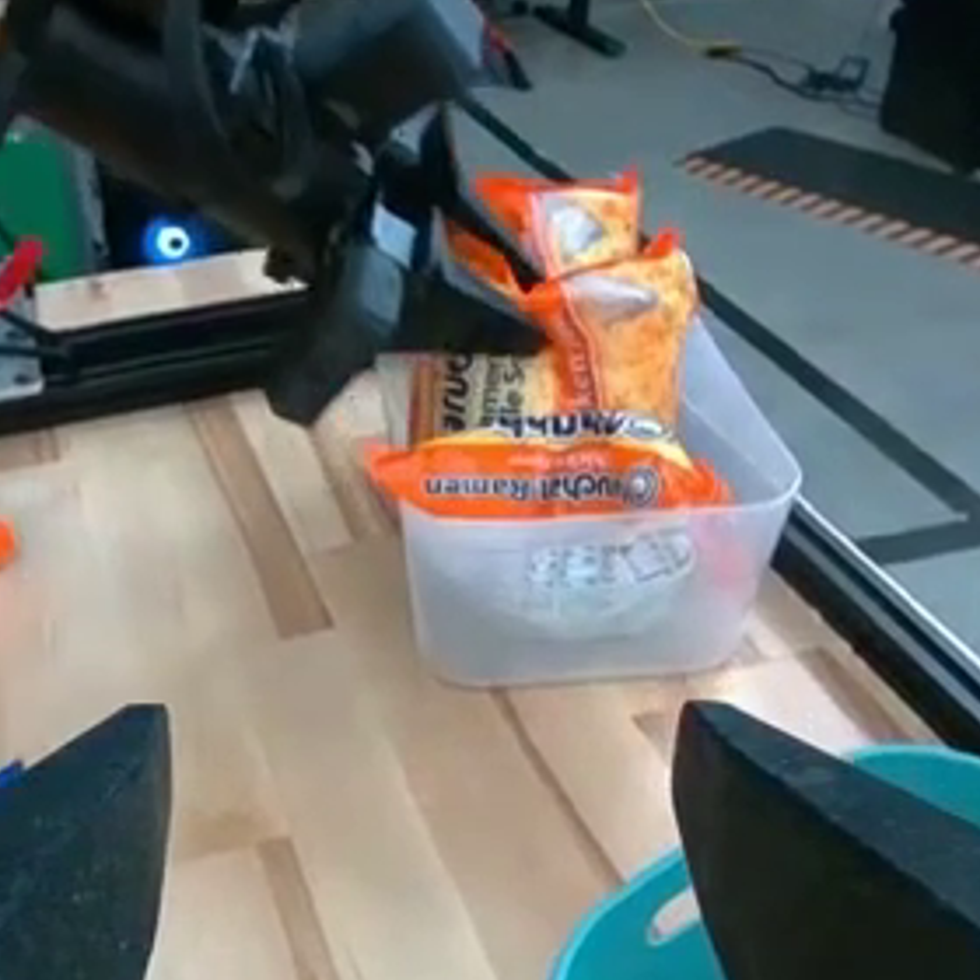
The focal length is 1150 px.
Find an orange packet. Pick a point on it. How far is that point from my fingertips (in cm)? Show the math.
Where the fingertips would meet: pixel (452, 762), depth ~ 10.9 cm
Orange packet: pixel (572, 467), depth ~ 38.1 cm
Forward = object depth - fingertip depth = 38.1 - 10.9 = 27.2 cm
Right of the fingertips ~ 6.6 cm
Down from the fingertips ~ -5.2 cm
Distance = sqrt(forward**2 + right**2 + down**2) = sqrt(27.2**2 + 6.6**2 + (-5.2)**2) = 28.5 cm
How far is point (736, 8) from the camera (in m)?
4.313
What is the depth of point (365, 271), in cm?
34.3
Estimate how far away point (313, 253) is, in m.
0.388
